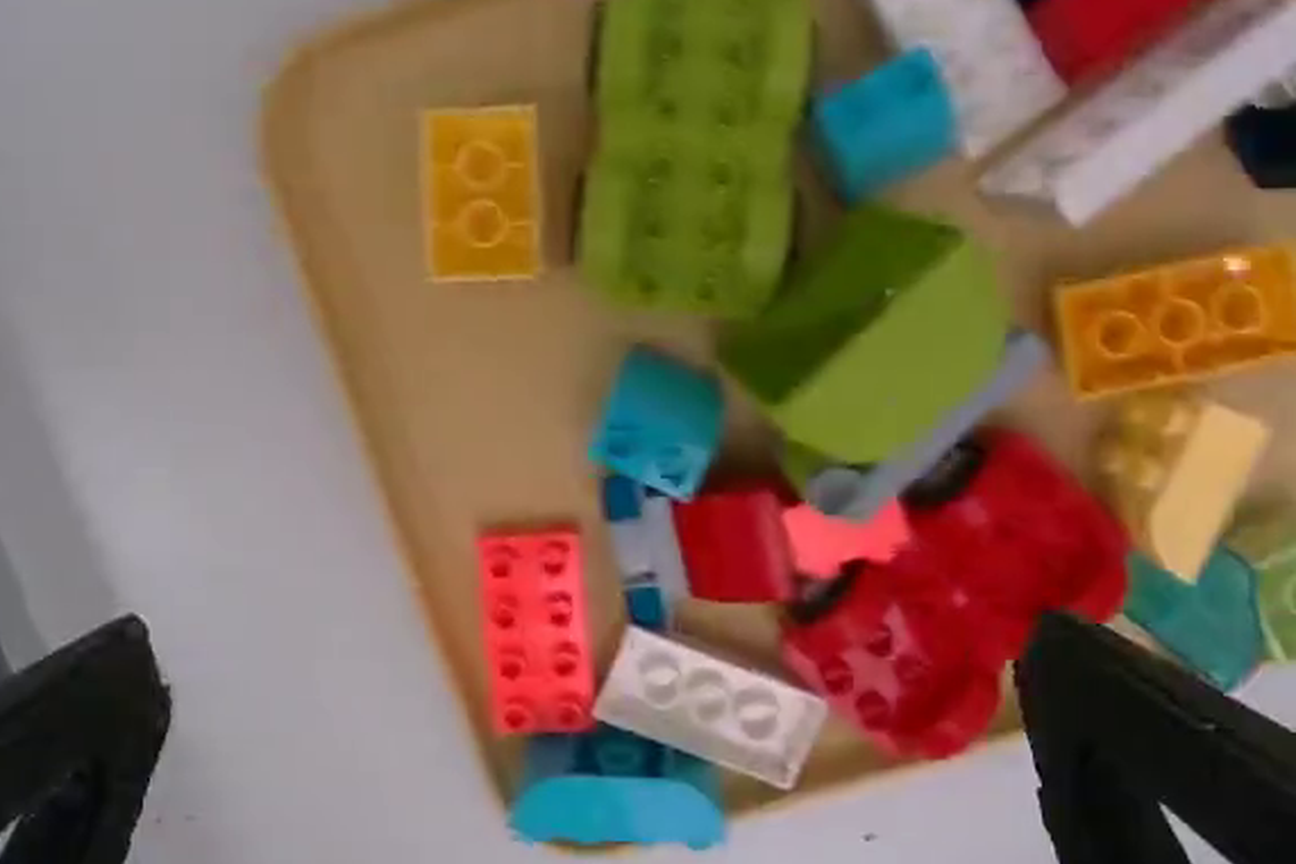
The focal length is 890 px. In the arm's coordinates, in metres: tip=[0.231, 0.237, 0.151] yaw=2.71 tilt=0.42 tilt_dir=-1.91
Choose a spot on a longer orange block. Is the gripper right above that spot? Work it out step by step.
Longer orange block: at (1179, 318)
Where the gripper would land: (615, 447)
Offset right in the image ≈ 0.155 m
Offset up in the image ≈ 0.034 m
Image right, in the arm's axes = (cos(yaw), sin(yaw)) = (cos(2.71), sin(2.71)) = (-0.908, 0.418)
Image up, in the arm's axes = (-sin(yaw), cos(yaw)) = (-0.418, -0.908)
Move = offset right × image right + offset up × image up = 0.155 × (-0.908, 0.418) + 0.034 × (-0.418, -0.908) = (-0.155, 0.034) m
Goal = tip + move = (0.231, 0.237) + (-0.155, 0.034) = (0.076, 0.271) m
Length of the move = √((-0.155)² + 0.034²) = 0.159 m
Lined up (within 0.02 m)? 0.159 ≥ 0.02, so no
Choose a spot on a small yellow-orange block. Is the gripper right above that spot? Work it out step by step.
Small yellow-orange block: at (482, 193)
Where the gripper would land: (615, 447)
Offset right in the image ≈ -0.037 m
Offset up in the image ≈ 0.070 m
Image right, in the arm's axes = (cos(yaw), sin(yaw)) = (cos(2.71), sin(2.71)) = (-0.908, 0.418)
Image up, in the arm's axes = (-sin(yaw), cos(yaw)) = (-0.418, -0.908)
Move = offset right × image right + offset up × image up = -0.037 × (-0.908, 0.418) + 0.070 × (-0.418, -0.908) = (0.004, -0.079) m
Goal = tip + move = (0.231, 0.237) + (0.004, -0.079) = (0.235, 0.158) m
Length of the move = √(0.004² + (-0.079)²) = 0.079 m
Lined up (within 0.02 m)? 0.079 ≥ 0.02, so no
